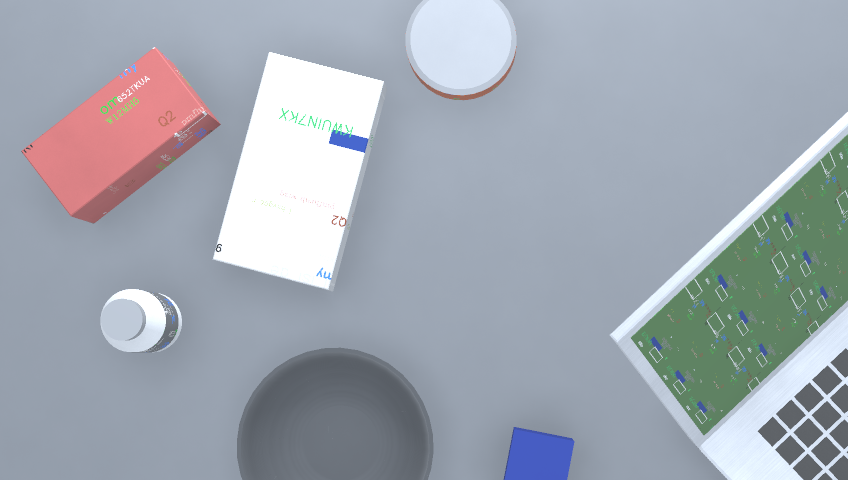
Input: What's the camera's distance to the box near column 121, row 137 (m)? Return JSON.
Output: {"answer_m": 1.28}
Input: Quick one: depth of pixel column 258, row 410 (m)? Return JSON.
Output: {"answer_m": 1.31}
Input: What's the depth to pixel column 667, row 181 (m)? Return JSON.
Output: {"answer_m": 1.34}
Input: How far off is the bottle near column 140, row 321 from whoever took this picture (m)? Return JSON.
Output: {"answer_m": 1.24}
